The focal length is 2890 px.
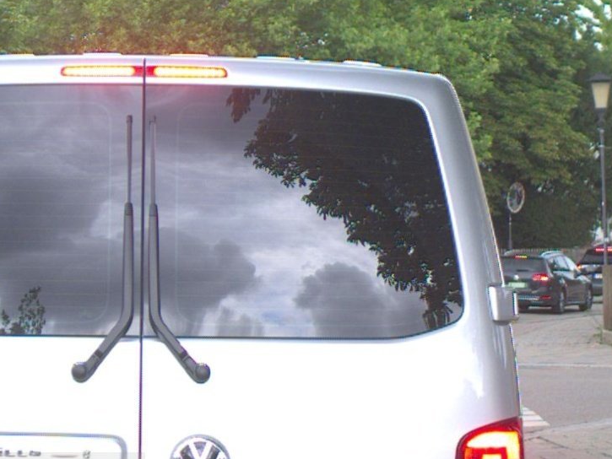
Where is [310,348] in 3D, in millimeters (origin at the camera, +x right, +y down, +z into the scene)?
(9, 261, 6435)

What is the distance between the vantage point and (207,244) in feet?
20.9

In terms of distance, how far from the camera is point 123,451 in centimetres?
639

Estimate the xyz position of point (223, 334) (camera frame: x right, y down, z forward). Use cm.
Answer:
(-18, 23, 637)

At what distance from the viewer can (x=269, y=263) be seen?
6.46 metres

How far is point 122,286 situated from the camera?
6405 millimetres

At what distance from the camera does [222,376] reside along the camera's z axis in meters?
6.34

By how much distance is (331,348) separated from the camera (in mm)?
6389

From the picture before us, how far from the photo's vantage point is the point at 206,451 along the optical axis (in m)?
6.39

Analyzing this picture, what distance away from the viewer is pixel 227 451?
6384mm

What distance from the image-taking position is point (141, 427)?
6372mm
